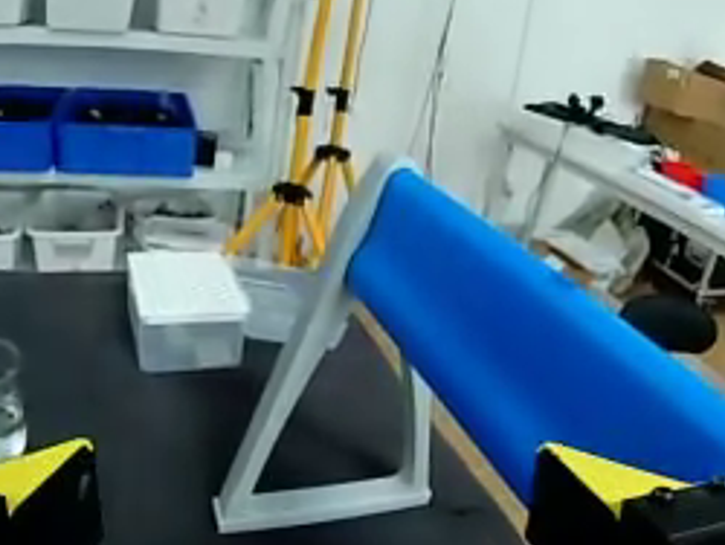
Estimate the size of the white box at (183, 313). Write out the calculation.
Real span ≈ 10.8 cm
Edges: (131, 313), (247, 313)
Apparent span = 247 - 131 = 116 px
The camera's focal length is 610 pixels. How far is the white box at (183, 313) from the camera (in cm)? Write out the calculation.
Distance = focal length · real span / apparent span = 610 · 10.8 / 116 = 56.8 cm
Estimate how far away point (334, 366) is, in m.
0.610
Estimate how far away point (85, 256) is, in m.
1.801
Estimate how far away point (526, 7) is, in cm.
259.8
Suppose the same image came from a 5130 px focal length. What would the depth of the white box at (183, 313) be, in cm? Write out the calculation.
Distance = focal length · real span / apparent span = 5130 · 10.8 / 116 = 477.6 cm
